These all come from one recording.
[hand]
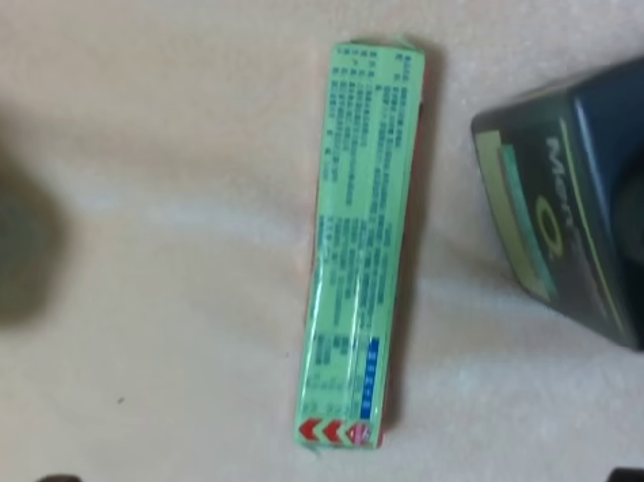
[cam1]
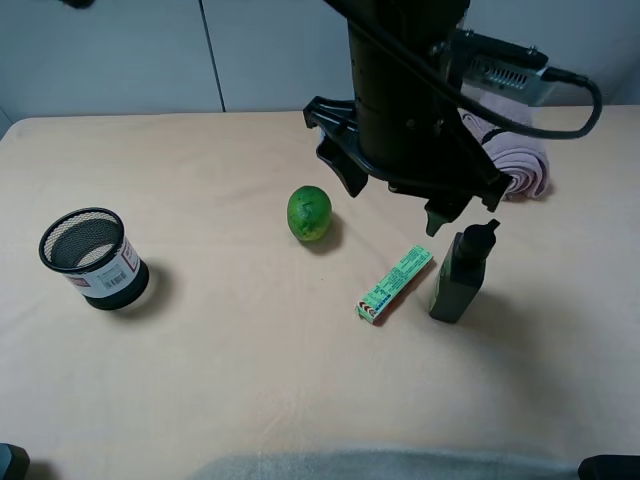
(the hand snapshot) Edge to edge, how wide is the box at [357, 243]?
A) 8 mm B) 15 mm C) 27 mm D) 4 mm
C) 27 mm
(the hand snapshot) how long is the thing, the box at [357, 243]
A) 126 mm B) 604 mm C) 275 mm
A) 126 mm
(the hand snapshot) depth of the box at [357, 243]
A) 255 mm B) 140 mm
A) 255 mm
